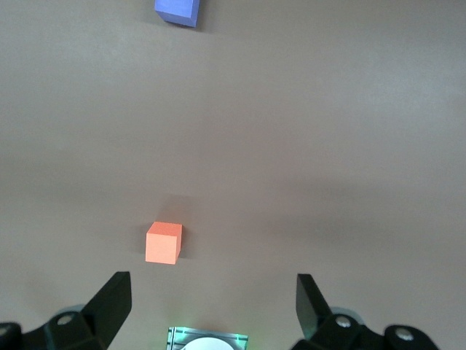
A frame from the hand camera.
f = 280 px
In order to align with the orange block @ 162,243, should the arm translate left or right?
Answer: From what I can see, left.
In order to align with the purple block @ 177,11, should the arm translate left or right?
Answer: From what I can see, left.
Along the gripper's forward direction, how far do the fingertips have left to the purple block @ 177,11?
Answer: About 322 mm, forward only.
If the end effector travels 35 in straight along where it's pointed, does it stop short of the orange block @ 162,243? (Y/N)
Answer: N
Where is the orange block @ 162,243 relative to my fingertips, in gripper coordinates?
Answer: It's 129 mm to the left, 119 mm down and 386 mm forward in the gripper's frame.
